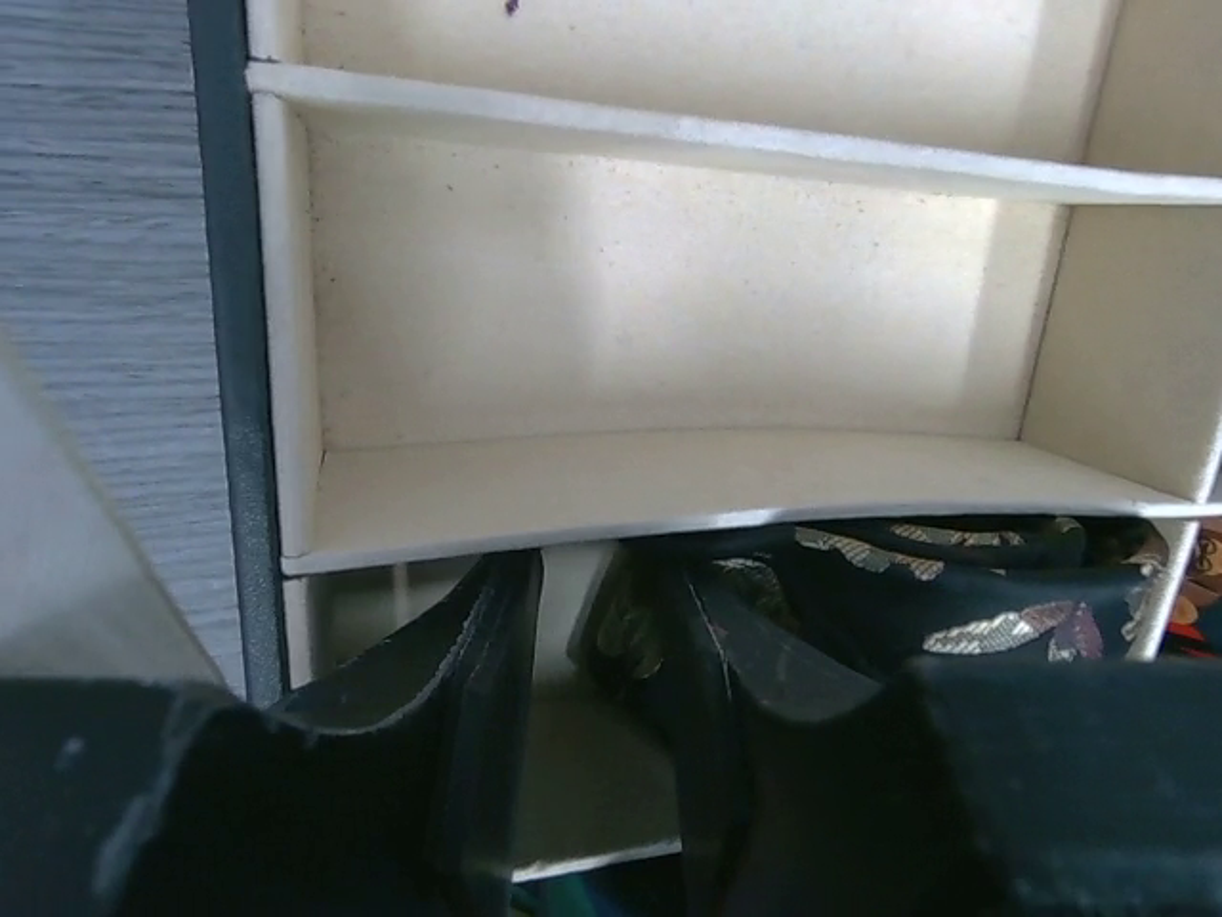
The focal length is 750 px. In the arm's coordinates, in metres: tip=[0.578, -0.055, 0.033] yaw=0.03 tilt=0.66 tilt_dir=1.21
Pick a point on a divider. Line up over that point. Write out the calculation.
Divider: at (440, 113)
Where the gripper would land: (585, 540)
Gap right in the picture ≈ -0.029 m
Gap up in the picture ≈ 0.075 m
Picture right, in the arm's axes = (cos(yaw), sin(yaw)) = (cos(0.03), sin(0.03)) = (1.000, 0.030)
Picture up, in the arm's axes = (-sin(yaw), cos(yaw)) = (-0.030, 1.000)
Move = gap right × picture right + gap up × picture up = -0.029 × (1.000, 0.030) + 0.075 × (-0.030, 1.000) = (-0.031, 0.074) m
New position = tip + move = (0.578, -0.055) + (-0.031, 0.074) = (0.547, 0.019) m
Length of the move = √((-0.031)² + 0.074²) = 0.080 m
Already lined up (within 0.02 m)? 0.080 ≥ 0.02, so no
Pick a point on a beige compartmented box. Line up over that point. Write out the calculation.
Beige compartmented box: at (634, 266)
Where the gripper would land: (585, 540)
Gap right in the picture ≈ 0.010 m
Gap up in the picture ≈ 0.056 m
Picture right, in the arm's axes = (cos(yaw), sin(yaw)) = (cos(0.03), sin(0.03)) = (1.000, 0.030)
Picture up, in the arm's axes = (-sin(yaw), cos(yaw)) = (-0.030, 1.000)
Move = gap right × picture right + gap up × picture up = 0.010 × (1.000, 0.030) + 0.056 × (-0.030, 1.000) = (0.008, 0.056) m
New position = tip + move = (0.578, -0.055) + (0.008, 0.056) = (0.586, 0.001) m
Length of the move = √(0.008² + 0.056²) = 0.057 m
Already lined up (within 0.02 m)? 0.057 ≥ 0.02, so no
